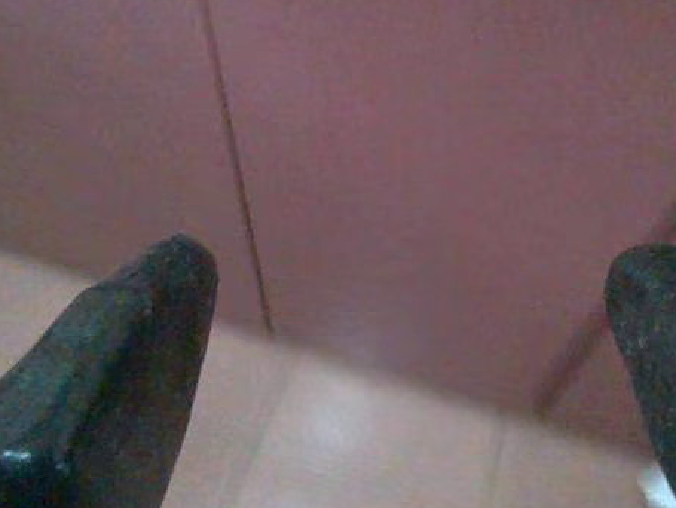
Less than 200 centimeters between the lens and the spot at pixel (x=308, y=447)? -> yes
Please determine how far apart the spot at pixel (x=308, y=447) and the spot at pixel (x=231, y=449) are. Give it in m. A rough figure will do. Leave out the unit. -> 0.10
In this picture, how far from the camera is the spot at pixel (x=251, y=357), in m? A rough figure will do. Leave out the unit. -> 0.86
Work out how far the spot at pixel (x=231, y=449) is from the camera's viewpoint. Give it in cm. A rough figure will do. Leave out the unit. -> 81
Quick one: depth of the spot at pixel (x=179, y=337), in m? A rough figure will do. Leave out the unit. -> 0.08
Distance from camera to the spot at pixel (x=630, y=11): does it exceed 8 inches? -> yes
